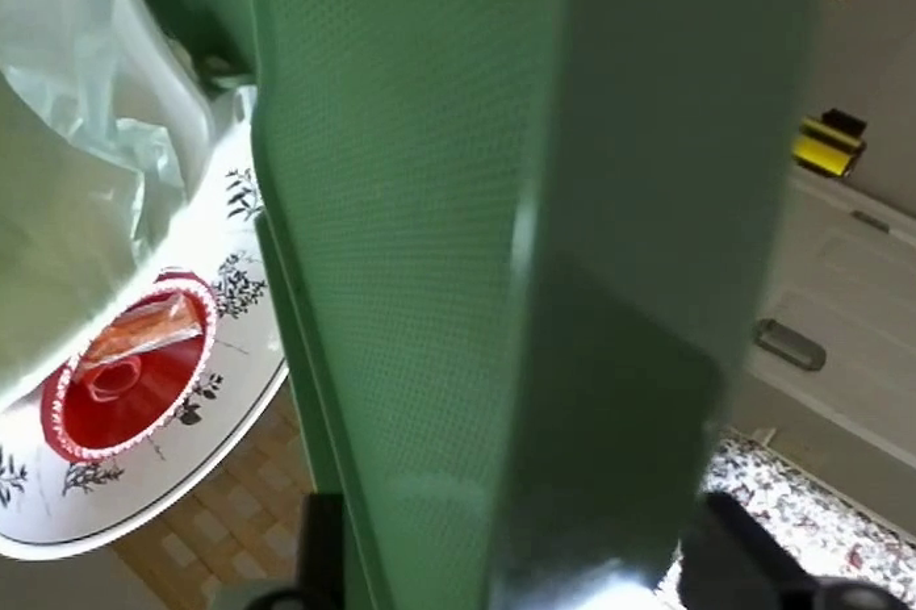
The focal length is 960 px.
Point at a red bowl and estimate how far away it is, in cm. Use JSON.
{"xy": [105, 405], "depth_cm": 65.6}
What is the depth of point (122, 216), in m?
0.291
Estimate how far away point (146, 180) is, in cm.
28.2
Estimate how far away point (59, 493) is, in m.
0.693
